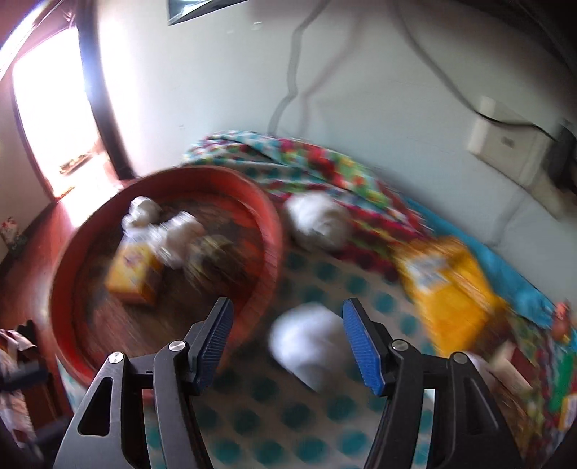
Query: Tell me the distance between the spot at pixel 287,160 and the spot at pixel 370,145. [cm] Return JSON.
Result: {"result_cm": 12.6}
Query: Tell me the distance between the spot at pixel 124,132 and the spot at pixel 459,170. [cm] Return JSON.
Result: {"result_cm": 171.5}
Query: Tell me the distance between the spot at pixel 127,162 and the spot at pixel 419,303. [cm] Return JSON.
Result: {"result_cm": 202.8}
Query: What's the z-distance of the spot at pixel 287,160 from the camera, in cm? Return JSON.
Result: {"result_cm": 32.3}
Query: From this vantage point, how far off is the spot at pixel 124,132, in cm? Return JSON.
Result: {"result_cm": 105.9}
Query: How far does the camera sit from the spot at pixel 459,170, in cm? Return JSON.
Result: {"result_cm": 21.1}
